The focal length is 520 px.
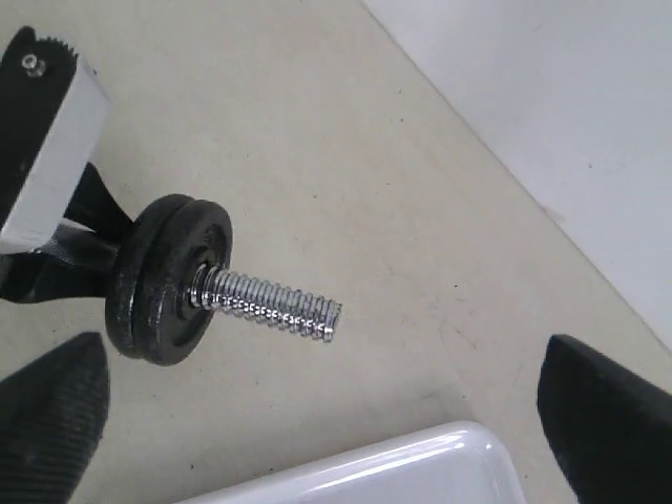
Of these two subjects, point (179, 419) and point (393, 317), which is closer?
point (179, 419)

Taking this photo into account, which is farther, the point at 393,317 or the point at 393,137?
the point at 393,137

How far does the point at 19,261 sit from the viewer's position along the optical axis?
7.47 inches

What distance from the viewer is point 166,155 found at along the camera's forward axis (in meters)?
0.415

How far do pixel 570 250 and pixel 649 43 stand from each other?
0.599 ft

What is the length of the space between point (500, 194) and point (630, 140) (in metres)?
0.117

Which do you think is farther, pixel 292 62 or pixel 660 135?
pixel 292 62

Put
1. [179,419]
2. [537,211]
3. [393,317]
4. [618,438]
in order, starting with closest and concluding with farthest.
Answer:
[618,438], [179,419], [393,317], [537,211]

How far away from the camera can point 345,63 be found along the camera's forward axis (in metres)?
0.497

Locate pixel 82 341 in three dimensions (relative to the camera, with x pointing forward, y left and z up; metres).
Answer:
(0.111, 0.053, -0.024)

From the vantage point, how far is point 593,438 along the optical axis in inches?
3.93

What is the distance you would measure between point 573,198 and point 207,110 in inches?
12.46

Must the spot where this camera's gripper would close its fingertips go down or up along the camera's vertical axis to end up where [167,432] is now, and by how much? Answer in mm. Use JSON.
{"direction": "down", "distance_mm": 96}

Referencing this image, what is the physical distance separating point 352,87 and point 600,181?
0.743 ft

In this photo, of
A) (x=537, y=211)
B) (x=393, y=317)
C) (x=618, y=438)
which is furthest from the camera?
(x=537, y=211)

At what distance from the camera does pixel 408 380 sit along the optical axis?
0.372m

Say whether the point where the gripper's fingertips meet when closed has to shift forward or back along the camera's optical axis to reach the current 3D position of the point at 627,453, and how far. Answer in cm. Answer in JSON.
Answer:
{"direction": "back", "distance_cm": 3.0}

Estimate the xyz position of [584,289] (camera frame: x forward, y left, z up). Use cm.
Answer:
(43.5, -20.9, -5.0)

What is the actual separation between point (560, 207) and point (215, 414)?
0.325 meters

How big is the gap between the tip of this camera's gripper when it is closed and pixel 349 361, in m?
0.258

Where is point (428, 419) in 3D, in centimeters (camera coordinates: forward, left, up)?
(36.3, -6.6, -13.2)

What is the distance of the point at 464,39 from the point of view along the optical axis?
1.470 ft

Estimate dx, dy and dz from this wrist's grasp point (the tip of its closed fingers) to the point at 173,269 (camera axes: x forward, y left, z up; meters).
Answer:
(0.074, 0.059, 0.017)

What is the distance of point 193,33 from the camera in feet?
1.562

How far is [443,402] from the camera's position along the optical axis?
1.214 ft

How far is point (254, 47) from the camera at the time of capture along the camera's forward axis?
48.3 cm

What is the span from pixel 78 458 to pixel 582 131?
398mm
